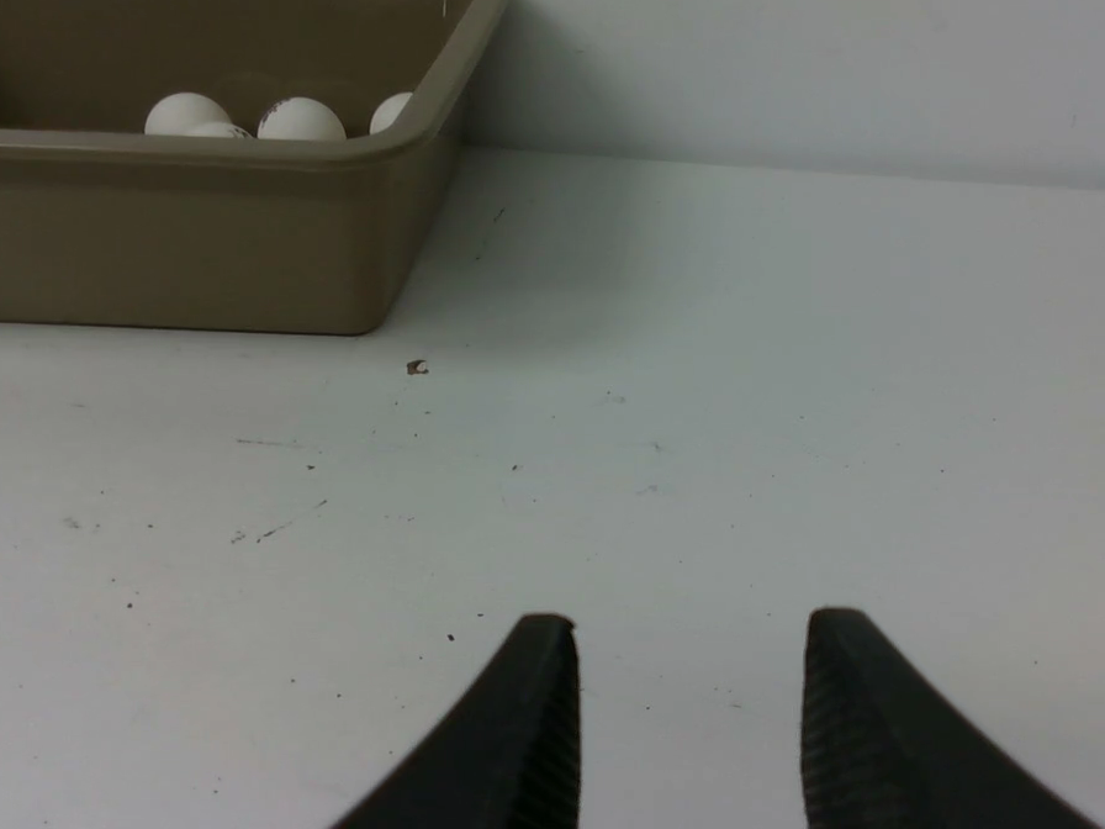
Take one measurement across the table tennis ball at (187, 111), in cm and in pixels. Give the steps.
True size ≈ 3.2 cm
Edges: (146, 122), (217, 104)
Size in pixels = √((217 − 146)² + (122 − 104)²) = 73 px
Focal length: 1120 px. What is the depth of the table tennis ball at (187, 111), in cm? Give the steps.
Depth = focal length × true size / size in pixels = 1120 × 3.2 / 73 = 49.1 cm
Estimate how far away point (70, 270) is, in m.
0.417
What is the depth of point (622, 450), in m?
0.385
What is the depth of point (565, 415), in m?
0.401
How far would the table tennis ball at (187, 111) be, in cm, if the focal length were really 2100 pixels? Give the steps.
Depth = focal length × true size / size in pixels = 2100 × 3.2 / 73 = 92.1 cm
